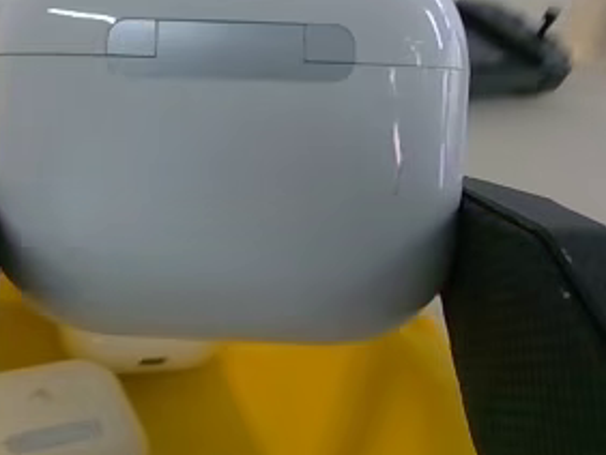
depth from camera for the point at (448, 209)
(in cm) 9 centimetres
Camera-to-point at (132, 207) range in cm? 9 centimetres
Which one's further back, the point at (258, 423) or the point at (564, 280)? the point at (258, 423)
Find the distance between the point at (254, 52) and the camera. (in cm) 9 centimetres
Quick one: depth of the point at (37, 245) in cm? 9 centimetres
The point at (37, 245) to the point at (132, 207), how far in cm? 1 centimetre
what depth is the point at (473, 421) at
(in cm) 9 centimetres
